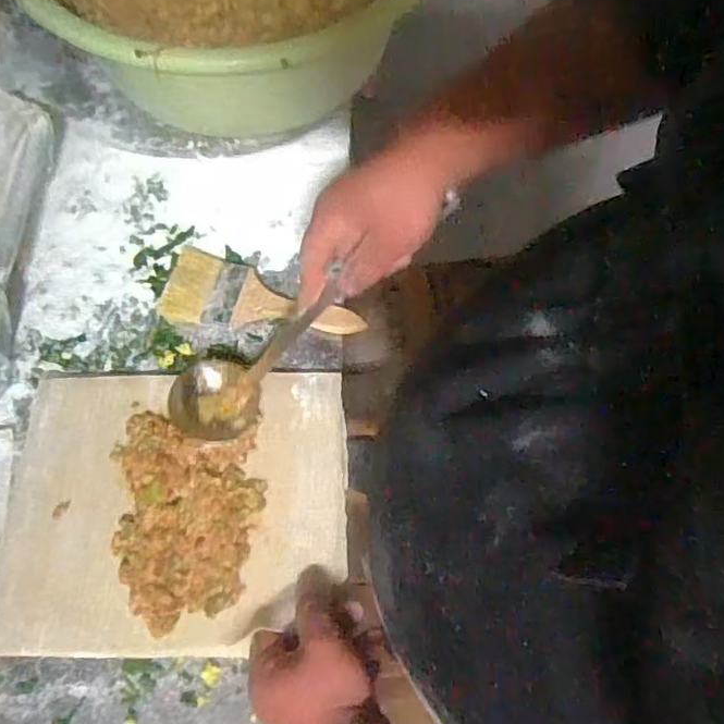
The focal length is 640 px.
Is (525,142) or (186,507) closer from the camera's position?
(525,142)

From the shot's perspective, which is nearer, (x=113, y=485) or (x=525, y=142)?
(x=525, y=142)

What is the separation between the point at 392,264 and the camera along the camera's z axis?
46.4cm

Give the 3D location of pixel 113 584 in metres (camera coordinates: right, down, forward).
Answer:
(-0.197, 0.176, 0.506)

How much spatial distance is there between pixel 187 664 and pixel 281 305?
0.319 meters

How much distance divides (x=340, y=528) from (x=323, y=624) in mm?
100

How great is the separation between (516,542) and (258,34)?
1.779 ft

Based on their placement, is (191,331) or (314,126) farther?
(314,126)

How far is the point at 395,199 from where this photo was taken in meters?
0.450

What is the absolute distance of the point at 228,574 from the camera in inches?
19.98

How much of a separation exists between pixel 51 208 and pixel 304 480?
39.8cm

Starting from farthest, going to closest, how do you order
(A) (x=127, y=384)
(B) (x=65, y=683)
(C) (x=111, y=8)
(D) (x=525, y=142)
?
(C) (x=111, y=8) > (A) (x=127, y=384) > (B) (x=65, y=683) > (D) (x=525, y=142)

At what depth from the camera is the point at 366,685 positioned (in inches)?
16.93

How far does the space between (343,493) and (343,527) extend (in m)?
0.028

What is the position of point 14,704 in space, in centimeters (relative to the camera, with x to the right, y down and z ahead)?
(-26.3, 25.9, 48.3)

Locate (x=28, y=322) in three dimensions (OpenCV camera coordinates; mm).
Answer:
(-325, -38, 619)

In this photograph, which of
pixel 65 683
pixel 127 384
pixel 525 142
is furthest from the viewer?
pixel 127 384

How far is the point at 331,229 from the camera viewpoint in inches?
18.42

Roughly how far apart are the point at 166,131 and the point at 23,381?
326mm

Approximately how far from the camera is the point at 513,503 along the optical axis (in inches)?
15.39

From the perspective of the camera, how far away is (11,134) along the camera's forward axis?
0.649 metres

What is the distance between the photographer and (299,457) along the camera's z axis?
556mm

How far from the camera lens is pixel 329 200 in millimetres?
466
